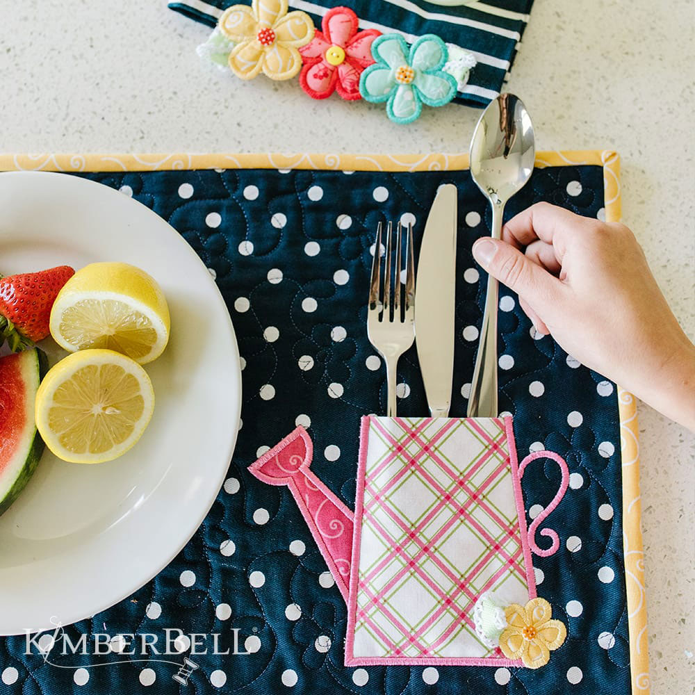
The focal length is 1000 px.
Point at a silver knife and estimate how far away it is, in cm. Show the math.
Position in the image: (438, 302)
Opposite edges: (434, 417), (442, 185)
Apparent size = √((442 − 434)² + (417 − 185)²) = 232 px
True size ≈ 12.7 cm
Depth = focal length × true size ÷ apparent size = 1000 × 12.7 ÷ 232 = 54.7 cm
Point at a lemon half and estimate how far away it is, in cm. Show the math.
Position in the image: (112, 312)
Opposite edges: (54, 304), (168, 320)
Apparent size = √((168 − 54)² + (320 − 304)²) = 115 px
True size ≈ 5.9 cm
Depth = focal length × true size ÷ apparent size = 1000 × 5.9 ÷ 115 = 51.3 cm
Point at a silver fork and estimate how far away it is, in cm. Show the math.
Position in the image: (392, 305)
Opposite edges: (389, 416), (392, 224)
Apparent size = √((392 − 389)² + (416 − 224)²) = 192 px
True size ≈ 10.5 cm
Depth = focal length × true size ÷ apparent size = 1000 × 10.5 ÷ 192 = 54.7 cm
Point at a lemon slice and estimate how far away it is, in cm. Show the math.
Position in the image: (93, 405)
Opposite edges: (43, 440), (144, 372)
Apparent size = √((144 − 43)² + (440 − 372)²) = 122 px
True size ≈ 6.2 cm
Depth = focal length × true size ÷ apparent size = 1000 × 6.2 ÷ 122 = 50.8 cm
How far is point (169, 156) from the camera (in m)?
0.564
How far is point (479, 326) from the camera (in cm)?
55.9
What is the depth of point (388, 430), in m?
0.534
